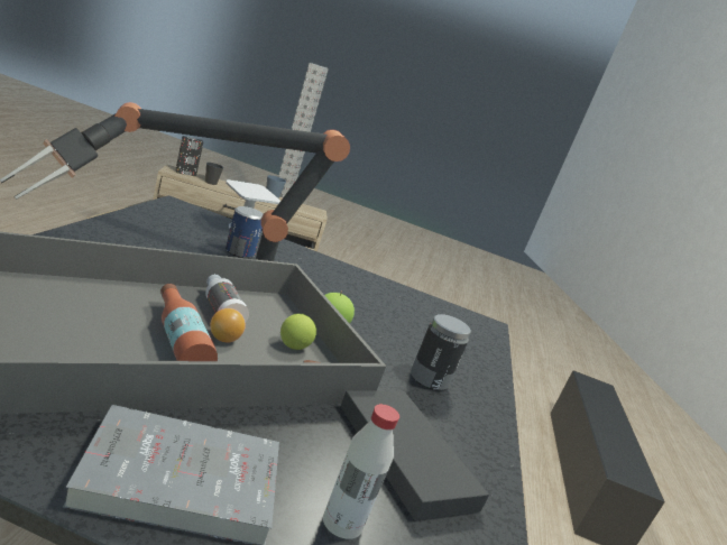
> Find the distance between the box at column 420, row 459 and the bottle at column 185, row 329. Roughly is fine.
approximately 0.41 m
> For pixel column 247, row 130 and the bottle at column 185, row 329, whose distance to the camera is larger?
pixel column 247, row 130
> Under 0.6 m from the camera, the box at column 420, row 459? Yes or no?
no
> Determine the distance from pixel column 236, row 247 to pixel column 429, row 385. Roughly is fine.
approximately 0.60 m
> Nearer to camera: pixel column 477, row 344, or pixel column 581, row 491?
pixel column 477, row 344
> the camera and pixel column 429, row 385 more than 0.7 m apart? Yes or no?
yes
> How far is pixel column 39, row 330 from me, looking through this camera? Roughly is fine.
approximately 0.87 m
> which one closer to camera, pixel column 177, row 436 or pixel column 236, row 247?
pixel column 177, row 436
